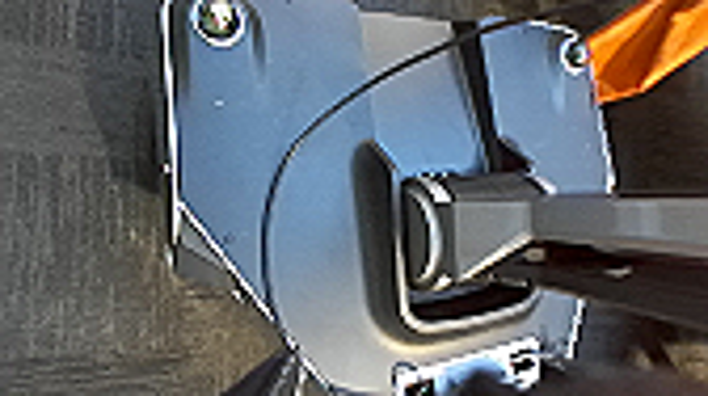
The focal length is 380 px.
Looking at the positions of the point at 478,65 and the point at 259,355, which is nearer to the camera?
the point at 478,65

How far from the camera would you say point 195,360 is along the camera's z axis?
2.270ft

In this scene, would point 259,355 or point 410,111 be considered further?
point 259,355

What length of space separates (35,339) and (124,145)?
32.9 cm

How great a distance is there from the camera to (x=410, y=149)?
19.91 inches

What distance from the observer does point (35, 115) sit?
564 millimetres

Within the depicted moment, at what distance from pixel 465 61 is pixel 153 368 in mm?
723

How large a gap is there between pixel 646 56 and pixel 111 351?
1183 mm

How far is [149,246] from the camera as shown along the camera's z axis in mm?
647

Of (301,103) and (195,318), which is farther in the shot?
(195,318)

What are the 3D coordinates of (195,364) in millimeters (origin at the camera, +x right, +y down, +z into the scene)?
(-282, 288, 693)

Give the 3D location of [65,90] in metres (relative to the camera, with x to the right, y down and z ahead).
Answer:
(-0.438, -0.182, 0.579)

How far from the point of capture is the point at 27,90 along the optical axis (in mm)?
557

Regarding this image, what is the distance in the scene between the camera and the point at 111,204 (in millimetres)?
616

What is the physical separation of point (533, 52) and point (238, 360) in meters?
0.743

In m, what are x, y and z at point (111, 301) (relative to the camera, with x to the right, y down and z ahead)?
(-0.395, 0.155, 0.624)

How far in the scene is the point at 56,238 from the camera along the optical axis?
584 mm

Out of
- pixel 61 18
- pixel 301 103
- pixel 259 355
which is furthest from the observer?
pixel 259 355

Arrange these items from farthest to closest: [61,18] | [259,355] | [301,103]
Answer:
[259,355] → [61,18] → [301,103]

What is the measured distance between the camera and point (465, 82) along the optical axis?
54.2 cm

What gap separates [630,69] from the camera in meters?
0.836

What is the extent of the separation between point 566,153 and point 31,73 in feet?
2.684

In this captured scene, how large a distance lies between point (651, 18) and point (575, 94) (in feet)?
1.130
